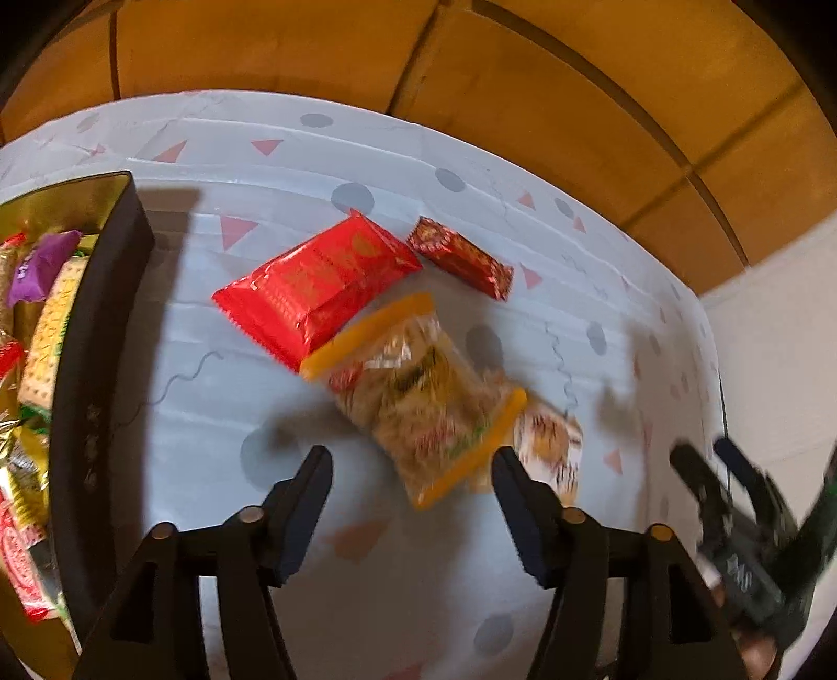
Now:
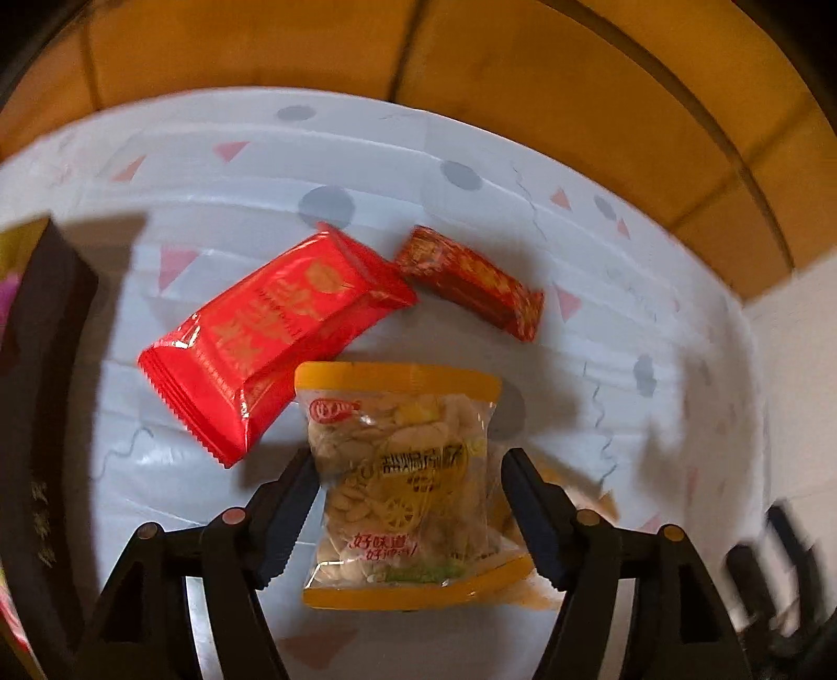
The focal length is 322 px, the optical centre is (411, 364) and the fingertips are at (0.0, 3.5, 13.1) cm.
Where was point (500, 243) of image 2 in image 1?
[480, 231]
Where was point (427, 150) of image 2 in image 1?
[423, 158]
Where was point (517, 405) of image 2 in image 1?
[496, 344]
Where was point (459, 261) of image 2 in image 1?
[453, 242]
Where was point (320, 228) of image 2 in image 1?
[353, 213]
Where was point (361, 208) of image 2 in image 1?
[378, 201]
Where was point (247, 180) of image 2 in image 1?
[285, 171]
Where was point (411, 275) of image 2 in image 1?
[419, 250]
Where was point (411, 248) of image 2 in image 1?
[418, 231]
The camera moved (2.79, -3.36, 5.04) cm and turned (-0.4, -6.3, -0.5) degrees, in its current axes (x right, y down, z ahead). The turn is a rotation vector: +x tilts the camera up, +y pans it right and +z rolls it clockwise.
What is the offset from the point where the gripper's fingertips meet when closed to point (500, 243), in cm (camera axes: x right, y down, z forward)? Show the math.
Match in image 1: (480, 231)
Lens distortion: small
Without the rotation = (480, 231) rotated by (0.4, 6.3, 0.5) degrees = (520, 225)
Disparity in x = 520 - 500 = 20 px
Pixels from centre = 520 - 411 = 109 px
Depth = (focal length * move right - pixels from centre * move ahead) / disparity = (322 * 2.79 - 109 * 5.04) / 20 = (898.38 - 549.36) / 20 = 349.02 / 20 = 17.5 cm
Right of the camera: about 5.2 cm
Down from the camera: about -7.1 cm
Offset = (right, down, depth) - fingertips = (5.2, -7.1, 17.5) - (0.0, 3.5, 13.1) = (5.2, -10.6, 4.4) cm
Would closing now pinch that exact spot? no
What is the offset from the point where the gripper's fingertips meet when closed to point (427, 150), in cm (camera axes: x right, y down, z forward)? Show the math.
Match in image 1: (423, 158)
Lens distortion: large, but it mostly cancels out here
Without the rotation = (423, 158) rotated by (0.4, 6.3, 0.5) degrees = (461, 153)
Disparity in x = 461 - 427 = 34 px
Pixels from centre = 461 - 411 = 50 px
Depth = (focal length * move right - pixels from centre * move ahead) / disparity = (322 * 2.79 - 50 * 5.04) / 34 = (898.38 - 252) / 34 = 646.38 / 34 = 19.0 cm
Right of the camera: about 1.1 cm
Down from the camera: about -15.0 cm
Offset = (right, down, depth) - fingertips = (1.1, -15.0, 19.0) - (0.0, 3.5, 13.1) = (1.1, -18.5, 5.9) cm
Would closing now pinch that exact spot? no
